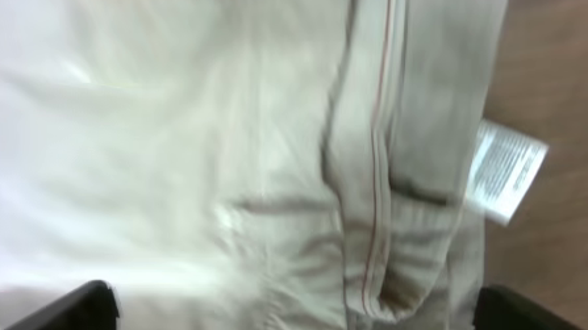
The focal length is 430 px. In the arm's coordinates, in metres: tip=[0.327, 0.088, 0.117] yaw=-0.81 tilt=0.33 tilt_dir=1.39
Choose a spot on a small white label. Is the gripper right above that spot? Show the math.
Small white label: pixel (508, 170)
Where the gripper would land: (342, 184)
Offset right in the image ≈ 0.078 m
Offset up in the image ≈ 0.009 m
Image right, in the arm's axes = (cos(yaw), sin(yaw)) = (cos(-0.81), sin(-0.81)) = (0.689, -0.724)
Image up, in the arm's axes = (-sin(yaw), cos(yaw)) = (0.724, 0.689)
Move = offset right * image right + offset up * image up = 0.078 * (0.689, -0.724) + 0.009 * (0.724, 0.689) = (0.060, -0.050) m
Target = tip + move = (0.327, 0.088) + (0.060, -0.050) = (0.387, 0.038) m
Length of the move = sqrt(0.060^2 + (-0.050)^2) = 0.078 m
Lined up (within 0.02 m)? 0.078 >= 0.02, so no
